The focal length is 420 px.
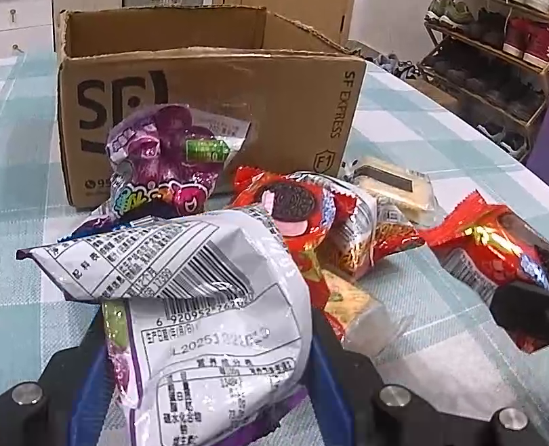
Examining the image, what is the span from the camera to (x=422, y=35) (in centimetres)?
253.6

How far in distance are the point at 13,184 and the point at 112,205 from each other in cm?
13.8

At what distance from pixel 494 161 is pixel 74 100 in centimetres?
50.9

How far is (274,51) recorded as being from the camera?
0.289 meters

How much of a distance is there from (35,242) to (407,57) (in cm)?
295.8

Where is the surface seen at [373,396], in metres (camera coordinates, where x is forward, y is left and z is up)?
(0.080, -0.021, -0.035)

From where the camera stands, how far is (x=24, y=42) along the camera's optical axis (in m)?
1.592

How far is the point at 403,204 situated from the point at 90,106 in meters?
0.269

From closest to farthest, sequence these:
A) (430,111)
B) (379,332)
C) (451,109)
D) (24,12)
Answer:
(379,332) → (430,111) → (24,12) → (451,109)

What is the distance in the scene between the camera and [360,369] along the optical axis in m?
0.091

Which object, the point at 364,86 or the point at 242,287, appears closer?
the point at 242,287

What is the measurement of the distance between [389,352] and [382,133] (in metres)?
0.324

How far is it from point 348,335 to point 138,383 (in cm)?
13.9

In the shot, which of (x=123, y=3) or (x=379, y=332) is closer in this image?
(x=379, y=332)

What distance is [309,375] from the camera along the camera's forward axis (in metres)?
0.100

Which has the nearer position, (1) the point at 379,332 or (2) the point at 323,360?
(2) the point at 323,360

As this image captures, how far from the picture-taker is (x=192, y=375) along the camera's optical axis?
87mm

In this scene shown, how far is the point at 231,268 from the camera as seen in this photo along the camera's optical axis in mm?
108

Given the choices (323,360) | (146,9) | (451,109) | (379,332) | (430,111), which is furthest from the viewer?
(451,109)

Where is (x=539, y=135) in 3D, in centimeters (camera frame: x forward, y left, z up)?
(159.3, -122.5, 37.1)

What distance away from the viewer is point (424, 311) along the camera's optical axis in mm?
284

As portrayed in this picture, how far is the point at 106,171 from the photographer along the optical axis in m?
0.292

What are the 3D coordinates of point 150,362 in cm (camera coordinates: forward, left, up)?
(8.9, 2.7, -3.2)
